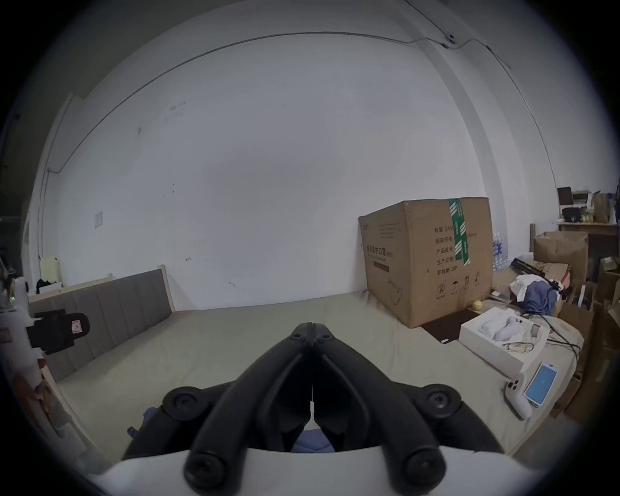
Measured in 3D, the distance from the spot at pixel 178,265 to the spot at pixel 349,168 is 1444 millimetres.
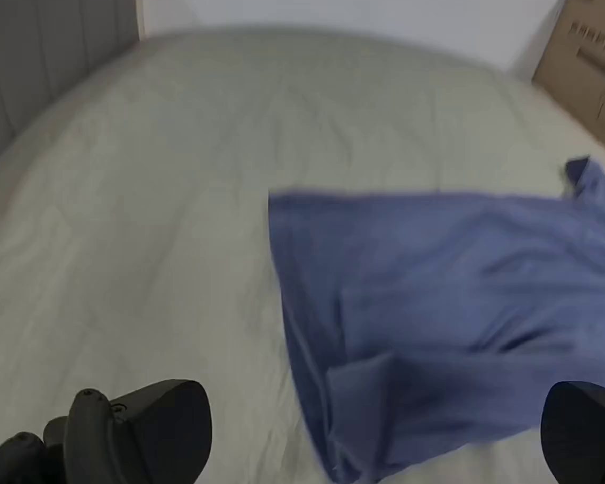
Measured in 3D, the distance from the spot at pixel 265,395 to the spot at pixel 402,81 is 615 millimetres.
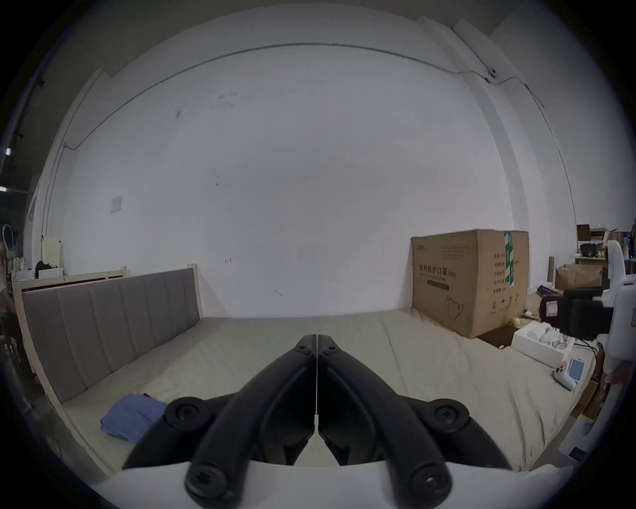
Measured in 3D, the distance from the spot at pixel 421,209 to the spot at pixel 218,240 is 1435 millimetres.
